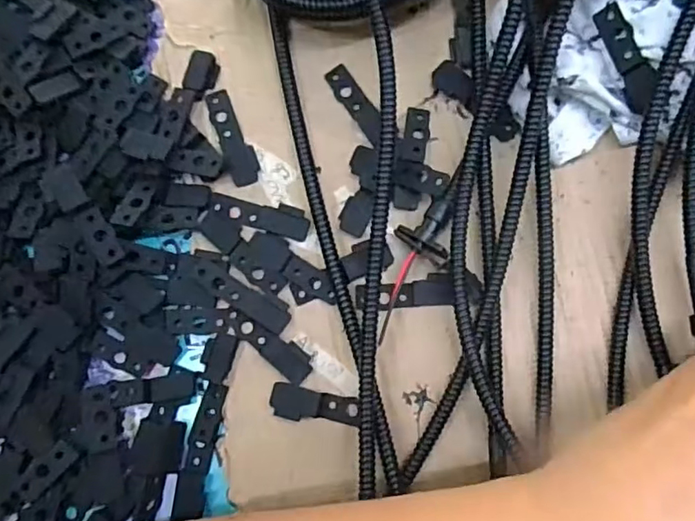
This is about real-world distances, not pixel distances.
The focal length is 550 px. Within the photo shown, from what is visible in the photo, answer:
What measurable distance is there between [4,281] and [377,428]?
0.197 metres

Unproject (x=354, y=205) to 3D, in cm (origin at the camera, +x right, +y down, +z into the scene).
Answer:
(0.5, -2.7, 28.0)

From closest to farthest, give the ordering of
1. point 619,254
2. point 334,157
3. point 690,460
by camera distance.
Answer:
point 690,460 < point 619,254 < point 334,157

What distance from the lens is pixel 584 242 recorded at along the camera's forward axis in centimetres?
26.2

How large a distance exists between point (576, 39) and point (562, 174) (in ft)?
0.208

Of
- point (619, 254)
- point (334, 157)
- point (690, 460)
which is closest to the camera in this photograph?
point (690, 460)

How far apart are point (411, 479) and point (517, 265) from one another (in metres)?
0.115

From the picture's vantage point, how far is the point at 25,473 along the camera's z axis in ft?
0.892

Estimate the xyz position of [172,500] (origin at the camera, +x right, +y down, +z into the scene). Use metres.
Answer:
(-0.082, 0.115, 0.269)

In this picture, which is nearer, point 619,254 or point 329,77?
point 619,254

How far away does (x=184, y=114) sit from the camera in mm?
299

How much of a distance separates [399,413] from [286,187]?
127 millimetres

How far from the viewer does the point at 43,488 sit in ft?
0.887

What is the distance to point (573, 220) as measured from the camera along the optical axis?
264 millimetres

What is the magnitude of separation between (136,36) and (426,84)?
157mm

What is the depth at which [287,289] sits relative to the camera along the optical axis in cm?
27.7

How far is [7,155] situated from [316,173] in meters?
0.155

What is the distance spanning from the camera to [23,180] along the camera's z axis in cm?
29.7

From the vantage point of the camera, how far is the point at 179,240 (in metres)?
0.294

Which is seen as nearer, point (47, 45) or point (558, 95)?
point (558, 95)

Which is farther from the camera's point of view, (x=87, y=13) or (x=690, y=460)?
(x=87, y=13)

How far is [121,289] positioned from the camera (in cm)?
28.2

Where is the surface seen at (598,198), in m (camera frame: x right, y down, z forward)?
(0.127, -0.031, 0.264)
